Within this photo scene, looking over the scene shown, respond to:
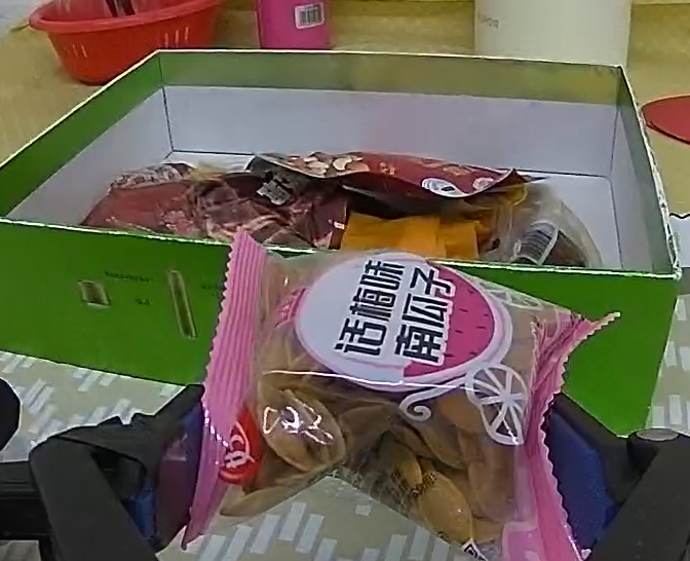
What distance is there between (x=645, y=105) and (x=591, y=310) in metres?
0.36

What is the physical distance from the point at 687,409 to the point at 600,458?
19.3 centimetres

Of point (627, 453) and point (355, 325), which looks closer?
point (627, 453)

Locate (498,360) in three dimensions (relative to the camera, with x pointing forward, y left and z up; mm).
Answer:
(120, -24, -13)

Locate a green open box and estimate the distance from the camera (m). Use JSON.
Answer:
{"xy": [45, 292], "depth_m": 0.288}

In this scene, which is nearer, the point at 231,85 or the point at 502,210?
the point at 502,210

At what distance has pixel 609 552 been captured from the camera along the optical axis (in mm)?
68

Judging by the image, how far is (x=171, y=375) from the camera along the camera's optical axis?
0.29 meters

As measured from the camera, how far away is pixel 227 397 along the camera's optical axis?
12.5cm

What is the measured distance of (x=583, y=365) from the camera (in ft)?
0.80

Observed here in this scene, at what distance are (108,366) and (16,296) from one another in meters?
0.05

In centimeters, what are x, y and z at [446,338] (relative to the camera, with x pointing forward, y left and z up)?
(12.2, -1.6, -0.9)

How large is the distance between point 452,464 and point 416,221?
0.683 feet

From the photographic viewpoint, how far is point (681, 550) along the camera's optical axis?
6.8cm

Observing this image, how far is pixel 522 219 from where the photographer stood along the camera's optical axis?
0.31 meters

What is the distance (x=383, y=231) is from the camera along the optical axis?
311 millimetres

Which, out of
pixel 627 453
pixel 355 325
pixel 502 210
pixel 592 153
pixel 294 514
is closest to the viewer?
pixel 627 453

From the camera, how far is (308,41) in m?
0.64
